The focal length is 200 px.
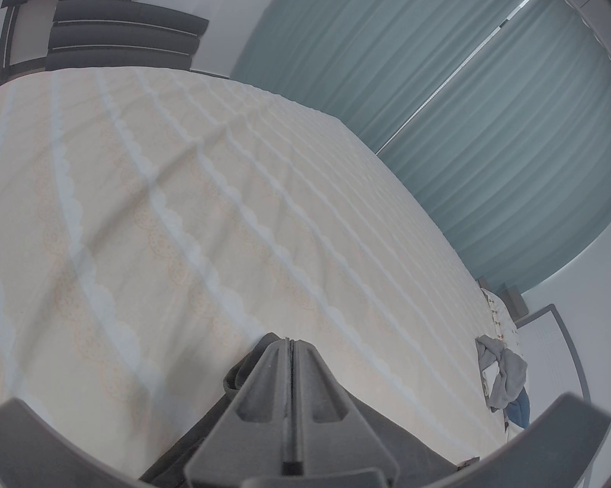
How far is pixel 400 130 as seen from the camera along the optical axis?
120.8 centimetres

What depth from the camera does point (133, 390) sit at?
0.072 m

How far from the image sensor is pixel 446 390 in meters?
0.250

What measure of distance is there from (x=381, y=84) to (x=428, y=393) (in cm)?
164.8

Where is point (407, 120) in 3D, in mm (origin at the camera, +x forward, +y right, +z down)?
(1158, 713, -847)

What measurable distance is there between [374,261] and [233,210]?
0.233 m

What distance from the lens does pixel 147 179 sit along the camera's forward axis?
14.5 cm

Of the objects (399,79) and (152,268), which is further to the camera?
(399,79)

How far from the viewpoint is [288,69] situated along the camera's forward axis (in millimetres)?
1356

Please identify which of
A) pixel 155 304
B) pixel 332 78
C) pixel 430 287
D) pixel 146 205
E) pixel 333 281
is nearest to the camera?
pixel 155 304

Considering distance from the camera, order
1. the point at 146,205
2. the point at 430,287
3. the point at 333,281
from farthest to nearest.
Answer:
1. the point at 430,287
2. the point at 333,281
3. the point at 146,205

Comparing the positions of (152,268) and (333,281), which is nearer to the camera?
(152,268)

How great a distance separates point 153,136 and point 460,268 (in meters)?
1.264

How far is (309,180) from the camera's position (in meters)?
0.340

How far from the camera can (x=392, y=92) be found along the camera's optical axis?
1116 mm

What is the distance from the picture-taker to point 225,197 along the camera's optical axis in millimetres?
198

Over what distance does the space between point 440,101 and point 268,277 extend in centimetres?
159.4

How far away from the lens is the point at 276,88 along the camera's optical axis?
1.484 m

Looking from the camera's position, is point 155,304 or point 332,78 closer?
point 155,304

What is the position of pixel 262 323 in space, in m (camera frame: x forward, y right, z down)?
(0.150, -0.034, 0.064)

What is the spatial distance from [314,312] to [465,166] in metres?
1.544

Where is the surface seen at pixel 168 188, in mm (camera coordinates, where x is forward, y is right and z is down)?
(158, -128, -52)

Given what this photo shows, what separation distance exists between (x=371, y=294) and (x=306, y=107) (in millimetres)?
852
